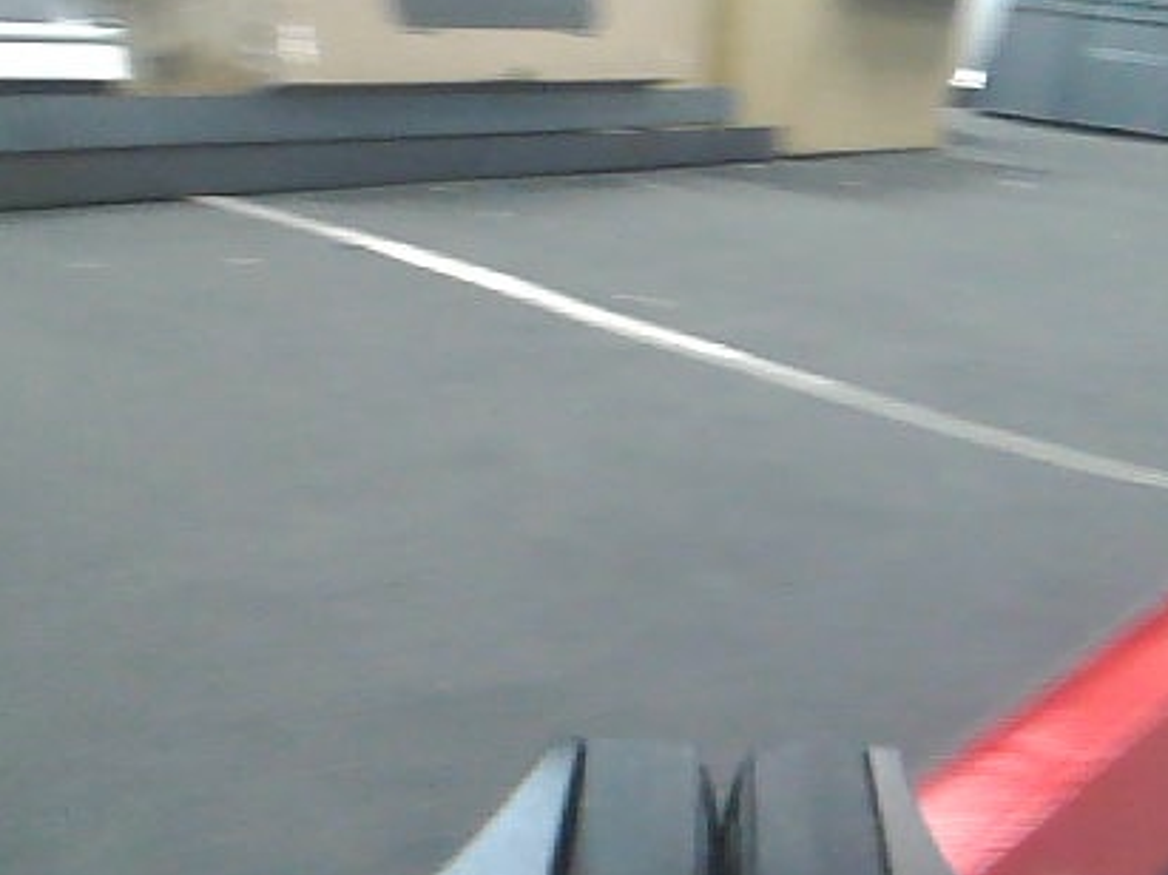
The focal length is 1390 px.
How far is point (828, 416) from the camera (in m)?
0.726
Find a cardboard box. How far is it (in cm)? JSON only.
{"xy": [228, 4], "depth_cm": 116.3}
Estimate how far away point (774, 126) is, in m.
1.632
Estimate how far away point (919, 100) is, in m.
1.827
